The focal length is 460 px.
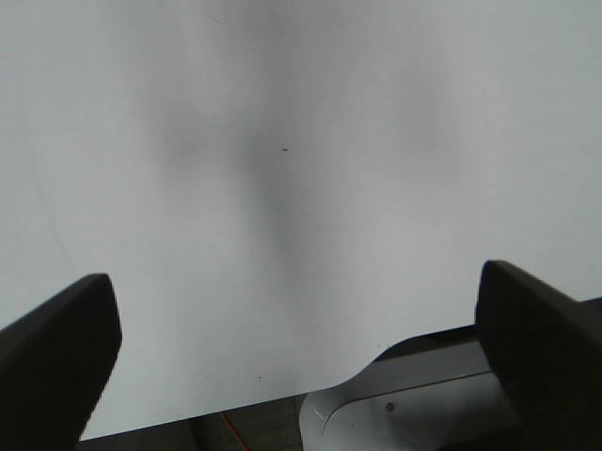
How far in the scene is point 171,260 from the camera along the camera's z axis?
0.262m

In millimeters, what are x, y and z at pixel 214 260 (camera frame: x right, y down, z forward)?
(-48, 32, 265)

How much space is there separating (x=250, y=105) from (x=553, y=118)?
16.9 cm

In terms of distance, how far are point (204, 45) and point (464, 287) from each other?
20.4 cm

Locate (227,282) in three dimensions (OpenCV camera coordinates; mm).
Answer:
(-42, 45, 269)

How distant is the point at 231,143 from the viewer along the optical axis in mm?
249

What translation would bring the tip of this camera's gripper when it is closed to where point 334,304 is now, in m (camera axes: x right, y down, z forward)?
(0.021, 0.028, 0.158)

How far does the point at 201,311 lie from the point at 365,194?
0.383 feet

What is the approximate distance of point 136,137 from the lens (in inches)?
9.58

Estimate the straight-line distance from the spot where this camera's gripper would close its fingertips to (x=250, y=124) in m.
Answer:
0.149

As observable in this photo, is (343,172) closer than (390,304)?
Yes

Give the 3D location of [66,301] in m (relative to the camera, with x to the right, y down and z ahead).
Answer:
(-0.050, 0.021, 0.100)

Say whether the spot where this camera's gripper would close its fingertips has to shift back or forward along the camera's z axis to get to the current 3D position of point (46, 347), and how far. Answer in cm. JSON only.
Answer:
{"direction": "back", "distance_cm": 3.1}

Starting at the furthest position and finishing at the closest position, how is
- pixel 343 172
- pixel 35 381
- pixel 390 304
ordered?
pixel 390 304 > pixel 343 172 > pixel 35 381

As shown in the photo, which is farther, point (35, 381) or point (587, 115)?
point (587, 115)

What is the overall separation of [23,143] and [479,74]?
241 mm

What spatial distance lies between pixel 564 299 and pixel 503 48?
0.191 meters

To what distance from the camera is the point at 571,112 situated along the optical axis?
0.863 feet

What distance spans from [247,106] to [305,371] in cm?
16.4

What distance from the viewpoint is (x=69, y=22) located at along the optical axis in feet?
0.742

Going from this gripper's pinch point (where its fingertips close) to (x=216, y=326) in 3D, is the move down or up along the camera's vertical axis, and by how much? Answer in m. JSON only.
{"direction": "down", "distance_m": 0.040}

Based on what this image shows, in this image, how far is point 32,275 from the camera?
25.6 centimetres

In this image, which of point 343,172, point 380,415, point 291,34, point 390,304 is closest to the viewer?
point 291,34

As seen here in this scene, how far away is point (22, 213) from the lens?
0.812 ft

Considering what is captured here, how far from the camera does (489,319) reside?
0.117 m

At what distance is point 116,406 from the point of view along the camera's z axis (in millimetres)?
281

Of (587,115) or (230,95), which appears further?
(587,115)
